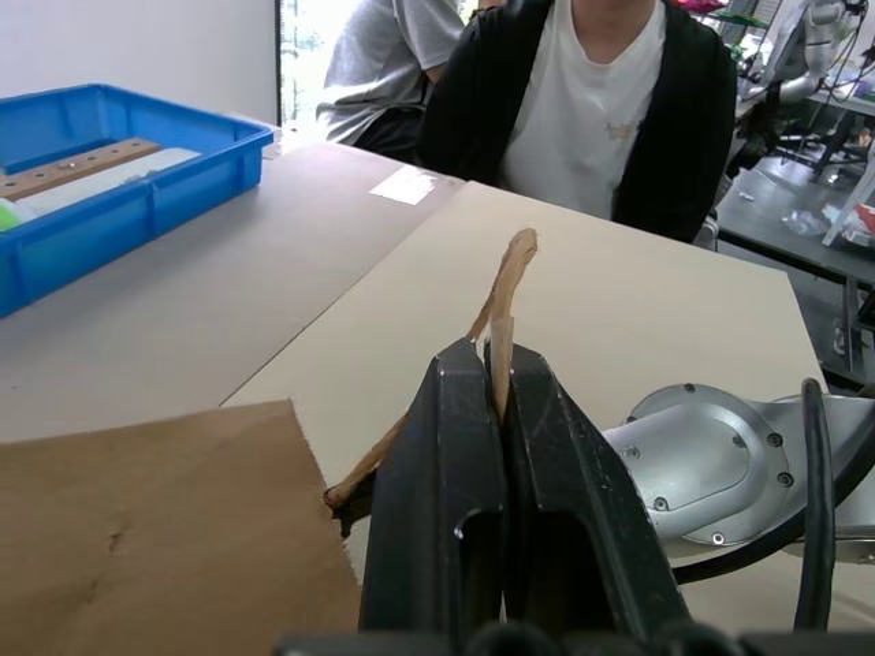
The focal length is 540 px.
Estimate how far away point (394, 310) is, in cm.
44.1
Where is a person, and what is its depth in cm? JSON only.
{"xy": [602, 96], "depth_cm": 84.6}
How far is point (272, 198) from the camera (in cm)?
58.1
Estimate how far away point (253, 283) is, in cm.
44.4
